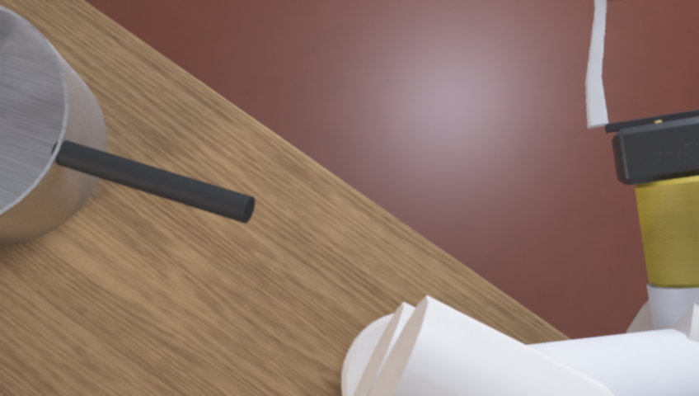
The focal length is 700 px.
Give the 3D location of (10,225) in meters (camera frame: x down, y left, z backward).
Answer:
(0.023, 0.288, -0.593)

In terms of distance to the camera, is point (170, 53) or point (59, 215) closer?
point (59, 215)

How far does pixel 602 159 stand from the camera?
53.28 inches

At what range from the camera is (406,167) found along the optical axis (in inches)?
52.56

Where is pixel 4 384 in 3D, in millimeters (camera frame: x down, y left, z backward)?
(171, 317, -642)

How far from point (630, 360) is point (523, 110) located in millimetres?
1014

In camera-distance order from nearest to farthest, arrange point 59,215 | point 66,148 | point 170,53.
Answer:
point 66,148 < point 59,215 < point 170,53

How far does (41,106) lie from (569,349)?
54.5cm

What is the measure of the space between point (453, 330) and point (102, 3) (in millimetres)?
1238

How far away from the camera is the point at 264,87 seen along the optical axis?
135.2cm

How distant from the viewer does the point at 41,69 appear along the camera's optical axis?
0.692 m

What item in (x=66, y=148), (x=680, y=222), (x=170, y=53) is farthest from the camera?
(x=170, y=53)

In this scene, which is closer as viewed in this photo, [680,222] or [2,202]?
[680,222]

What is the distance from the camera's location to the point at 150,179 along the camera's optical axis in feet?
1.802

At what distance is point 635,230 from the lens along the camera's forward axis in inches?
52.39

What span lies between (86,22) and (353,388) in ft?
1.468

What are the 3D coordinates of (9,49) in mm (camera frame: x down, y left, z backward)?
(-145, 333, -685)

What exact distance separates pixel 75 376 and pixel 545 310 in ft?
2.945

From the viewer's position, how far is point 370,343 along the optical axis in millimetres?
627

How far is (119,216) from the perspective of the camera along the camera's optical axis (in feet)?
2.210

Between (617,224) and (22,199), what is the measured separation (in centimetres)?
109.4

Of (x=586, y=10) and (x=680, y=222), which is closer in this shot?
(x=680, y=222)

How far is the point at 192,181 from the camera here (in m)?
0.546
